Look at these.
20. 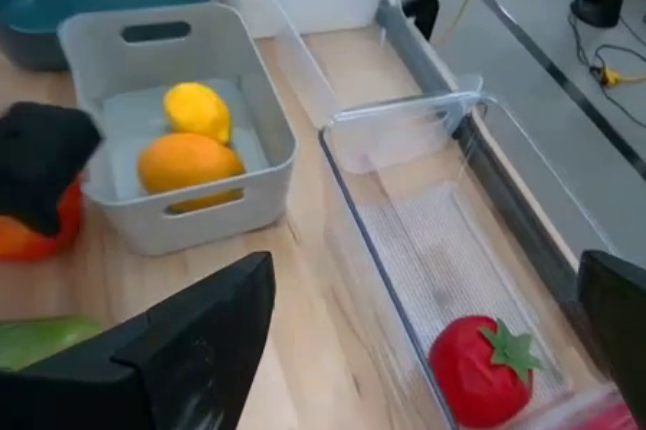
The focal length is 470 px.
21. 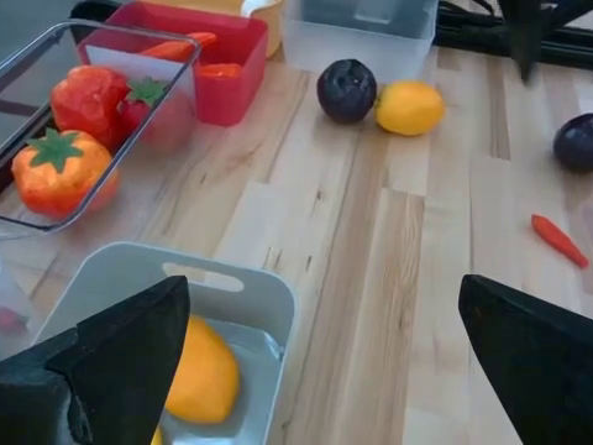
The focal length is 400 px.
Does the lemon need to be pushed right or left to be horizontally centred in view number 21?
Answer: left
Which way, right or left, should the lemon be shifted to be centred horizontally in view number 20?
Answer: right
